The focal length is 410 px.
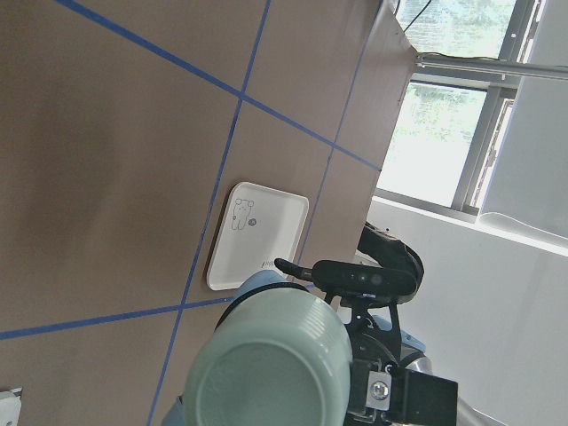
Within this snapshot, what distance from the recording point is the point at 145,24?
0.539 meters

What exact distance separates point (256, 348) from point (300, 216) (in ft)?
2.838

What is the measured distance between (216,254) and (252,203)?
0.423 feet

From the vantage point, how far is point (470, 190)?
2454mm

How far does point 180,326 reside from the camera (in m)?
0.782

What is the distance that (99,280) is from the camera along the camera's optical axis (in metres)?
0.599

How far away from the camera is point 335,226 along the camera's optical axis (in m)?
1.240

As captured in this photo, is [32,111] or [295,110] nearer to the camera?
[32,111]

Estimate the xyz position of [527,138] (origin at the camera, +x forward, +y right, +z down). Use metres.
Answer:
(2.145, 1.271, -0.401)

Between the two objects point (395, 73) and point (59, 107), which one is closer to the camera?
point (59, 107)

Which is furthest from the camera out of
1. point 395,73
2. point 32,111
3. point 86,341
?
point 395,73

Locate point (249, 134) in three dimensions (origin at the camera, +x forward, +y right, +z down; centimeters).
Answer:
(78.0, -6.5, -15.2)

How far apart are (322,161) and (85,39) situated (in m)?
0.661

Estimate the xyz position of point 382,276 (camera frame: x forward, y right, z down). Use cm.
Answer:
(34.0, 8.2, 5.1)

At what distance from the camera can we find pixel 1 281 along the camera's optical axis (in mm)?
484

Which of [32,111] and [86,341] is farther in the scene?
[86,341]

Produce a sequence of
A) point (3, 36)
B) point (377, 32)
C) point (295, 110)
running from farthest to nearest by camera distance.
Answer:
point (377, 32) → point (295, 110) → point (3, 36)

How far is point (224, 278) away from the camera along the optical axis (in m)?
0.848

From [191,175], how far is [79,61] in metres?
0.249

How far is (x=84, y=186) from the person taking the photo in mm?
535

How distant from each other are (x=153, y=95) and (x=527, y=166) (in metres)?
2.128

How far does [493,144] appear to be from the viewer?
95.18 inches
